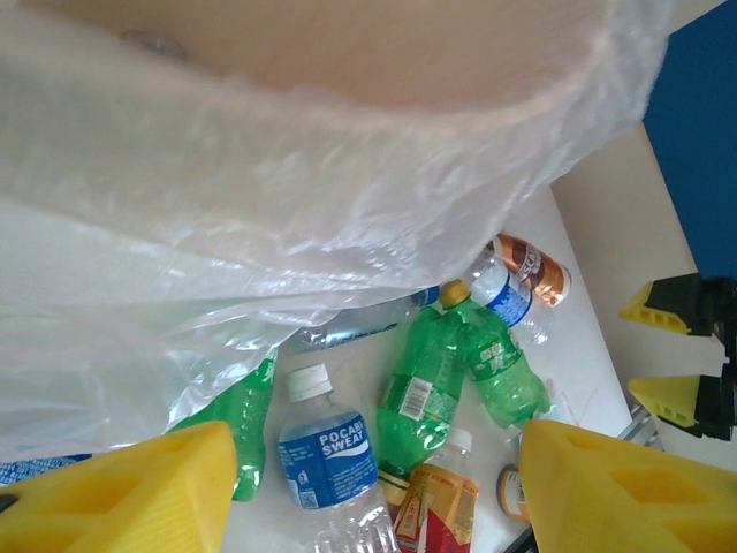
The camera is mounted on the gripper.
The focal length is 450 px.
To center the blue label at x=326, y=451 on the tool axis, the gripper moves 3.0 cm left and 15.7 cm down.
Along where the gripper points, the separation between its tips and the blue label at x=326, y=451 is 14.5 cm.
